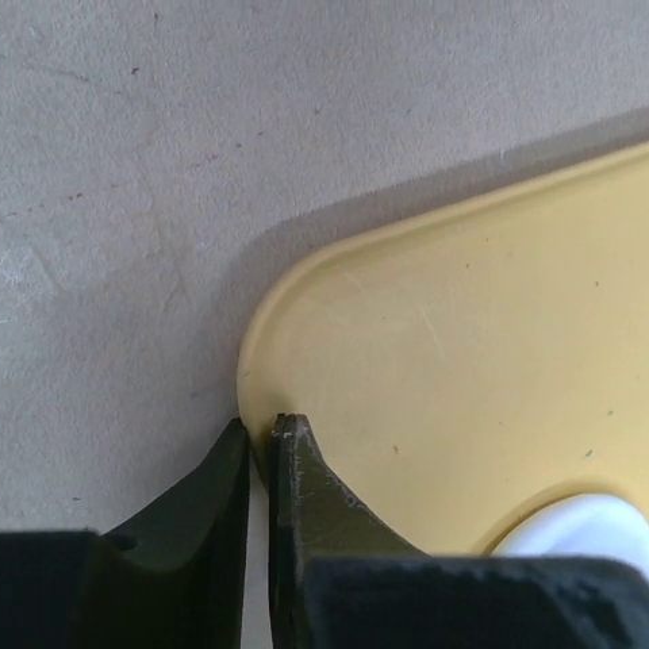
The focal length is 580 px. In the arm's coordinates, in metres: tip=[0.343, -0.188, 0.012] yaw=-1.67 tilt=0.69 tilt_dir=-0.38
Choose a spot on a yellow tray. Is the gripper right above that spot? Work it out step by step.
Yellow tray: pixel (586, 334)
Going straight down, the gripper lands at: (269, 421)
Offset right in the picture ≈ 0.094 m
Offset up in the picture ≈ 0.020 m
Picture right, in the arm's axes = (cos(yaw), sin(yaw)) = (cos(-1.67), sin(-1.67)) = (-0.099, -0.995)
Picture up, in the arm's axes = (-sin(yaw), cos(yaw)) = (0.995, -0.099)
Move = offset right × picture right + offset up × picture up = 0.094 × (-0.099, -0.995) + 0.020 × (0.995, -0.099) = (0.011, -0.096) m
New position = tip + move = (0.343, -0.188) + (0.011, -0.096) = (0.354, -0.284) m
Distance to move = √(0.011² + (-0.096)²) = 0.097 m
Lined up (within 0.02 m)? 0.097 ≥ 0.02, so no
